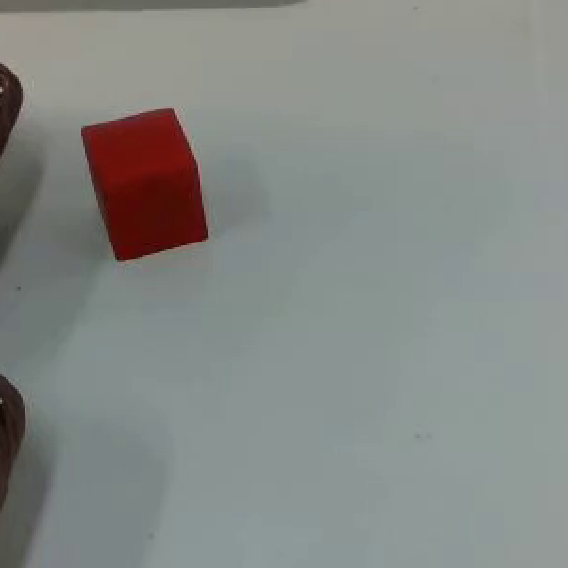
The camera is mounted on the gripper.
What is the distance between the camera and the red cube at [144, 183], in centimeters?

55.2cm.

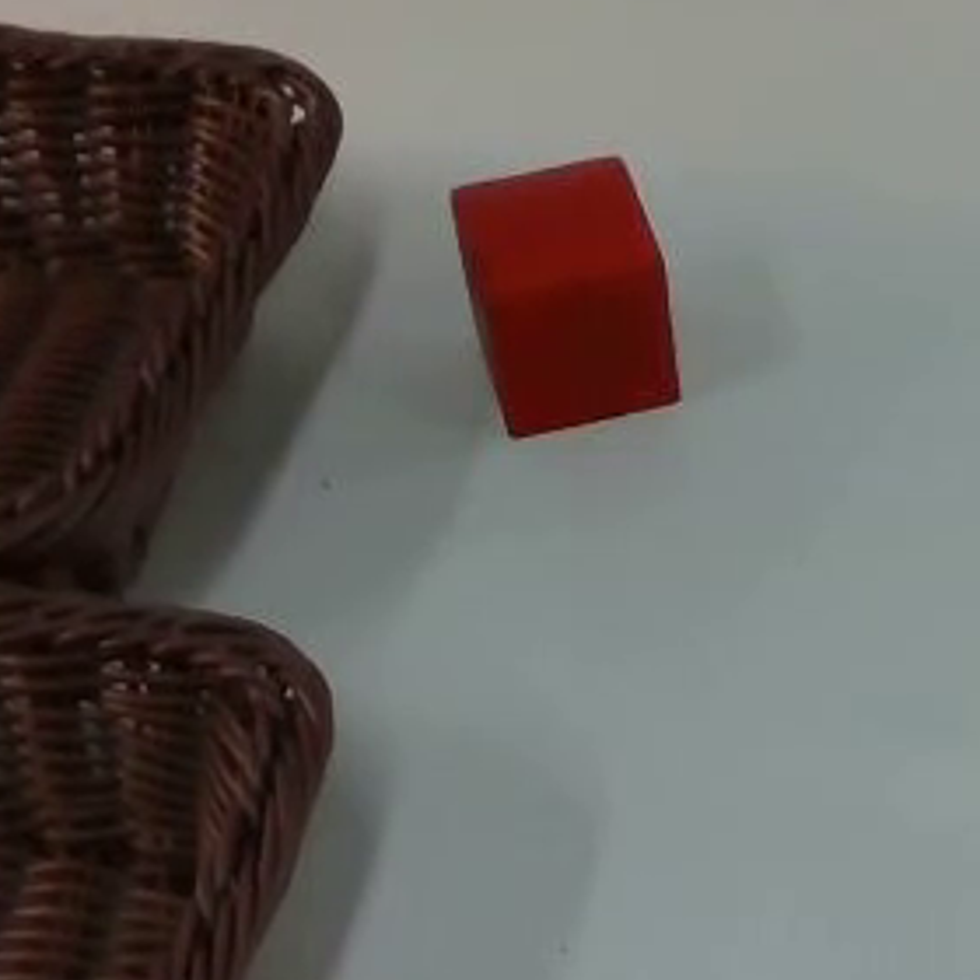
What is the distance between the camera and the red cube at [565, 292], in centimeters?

55.0cm.

